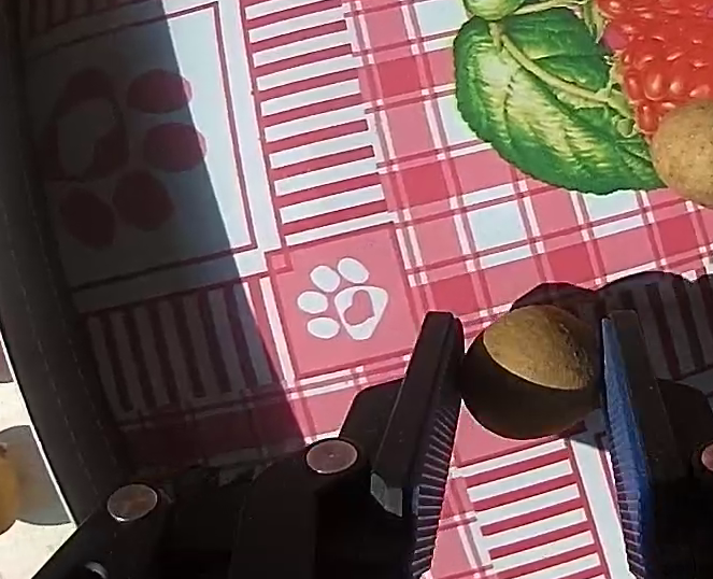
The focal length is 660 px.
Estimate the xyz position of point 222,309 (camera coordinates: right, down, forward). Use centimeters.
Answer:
(-3.1, 0.5, 15.0)

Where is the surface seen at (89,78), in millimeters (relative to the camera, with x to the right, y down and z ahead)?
(-70, -49, 154)

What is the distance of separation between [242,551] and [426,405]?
1.41 inches

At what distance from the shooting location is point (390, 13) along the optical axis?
0.15 metres

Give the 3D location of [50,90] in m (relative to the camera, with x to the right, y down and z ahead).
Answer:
(-0.083, -0.046, 0.156)

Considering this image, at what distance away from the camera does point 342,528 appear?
7.7cm

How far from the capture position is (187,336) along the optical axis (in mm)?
151

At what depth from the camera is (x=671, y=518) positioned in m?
0.07

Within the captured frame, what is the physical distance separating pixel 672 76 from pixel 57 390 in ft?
0.54

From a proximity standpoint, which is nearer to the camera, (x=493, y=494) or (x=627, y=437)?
(x=627, y=437)

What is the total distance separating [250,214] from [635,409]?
0.316 feet

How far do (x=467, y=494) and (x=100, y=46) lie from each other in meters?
0.14

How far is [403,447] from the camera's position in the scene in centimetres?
8.3

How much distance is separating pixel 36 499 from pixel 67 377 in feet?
0.12

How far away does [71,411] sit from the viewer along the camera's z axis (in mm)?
142

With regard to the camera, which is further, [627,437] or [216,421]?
[216,421]

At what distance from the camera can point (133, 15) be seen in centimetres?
15.4

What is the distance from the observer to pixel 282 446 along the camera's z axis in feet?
0.49

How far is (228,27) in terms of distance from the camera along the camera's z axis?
0.498ft

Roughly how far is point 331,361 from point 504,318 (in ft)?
0.15
